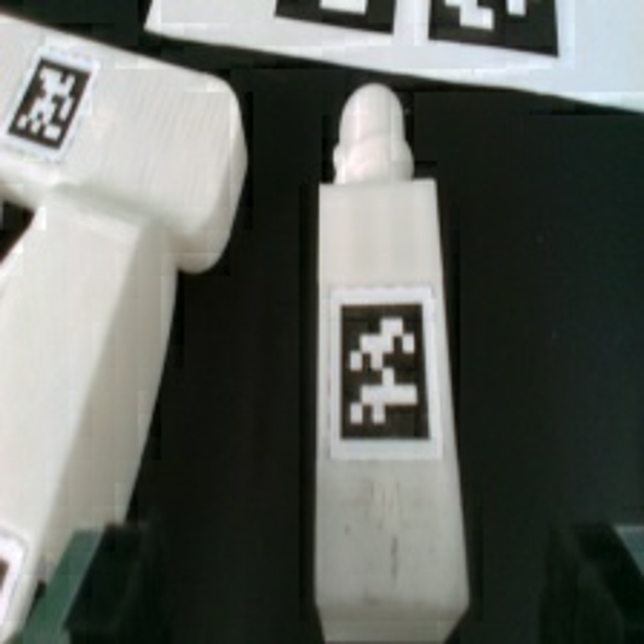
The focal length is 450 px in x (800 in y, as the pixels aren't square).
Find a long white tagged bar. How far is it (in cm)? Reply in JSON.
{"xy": [585, 50], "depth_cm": 17.0}
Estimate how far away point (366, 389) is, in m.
0.103
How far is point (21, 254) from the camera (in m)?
0.119
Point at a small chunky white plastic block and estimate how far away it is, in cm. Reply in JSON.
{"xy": [389, 541], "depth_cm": 9.3}
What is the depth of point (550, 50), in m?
0.171
